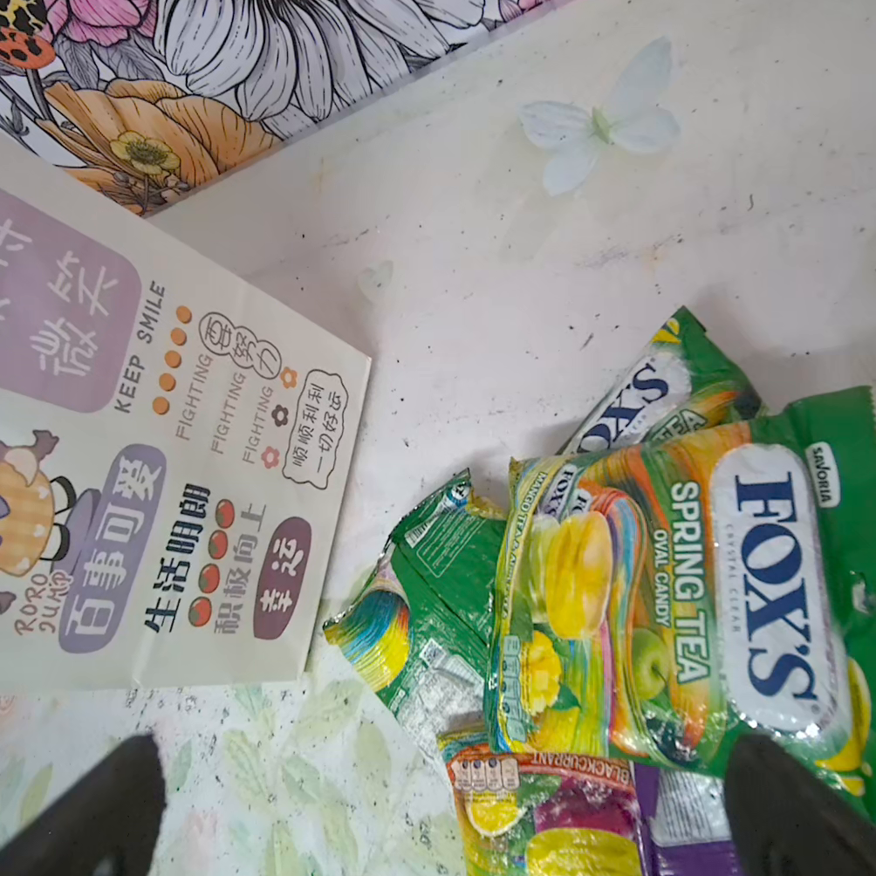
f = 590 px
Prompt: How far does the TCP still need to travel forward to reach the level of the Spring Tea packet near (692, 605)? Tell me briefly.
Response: 108 millimetres ahead.

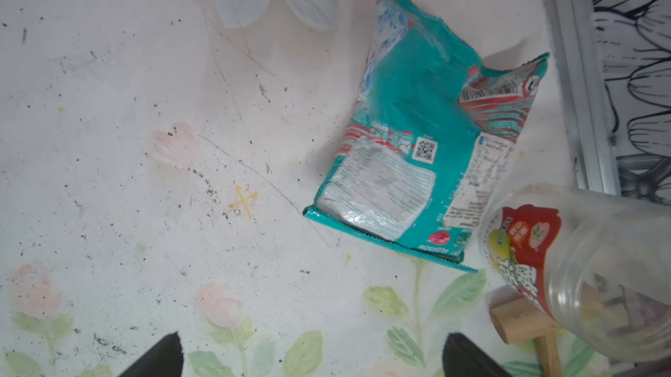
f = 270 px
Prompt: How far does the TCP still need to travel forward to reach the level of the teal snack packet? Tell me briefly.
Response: 91 millimetres ahead.

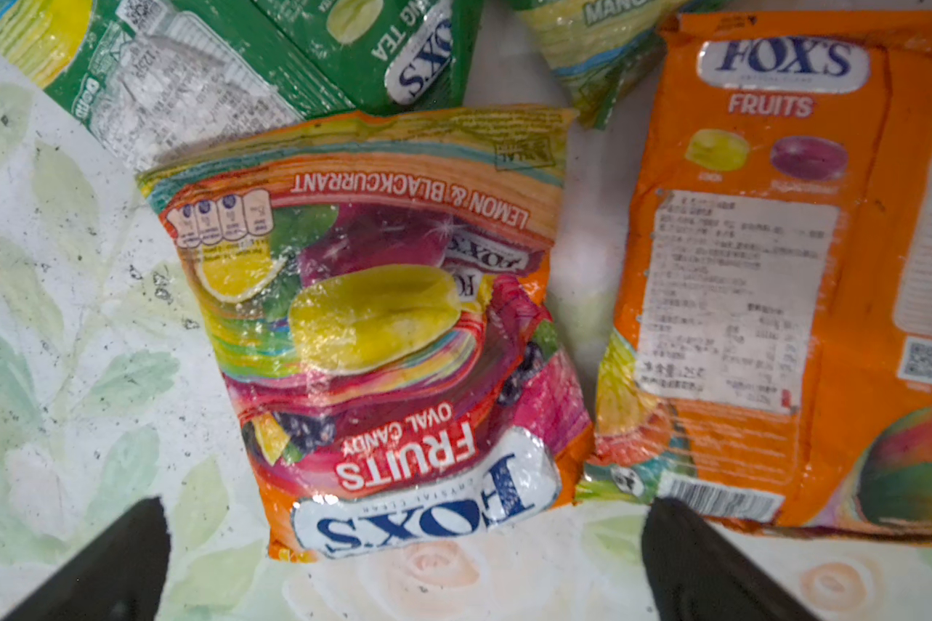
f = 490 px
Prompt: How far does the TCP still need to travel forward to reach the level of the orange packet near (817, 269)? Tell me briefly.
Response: 58 millimetres ahead.

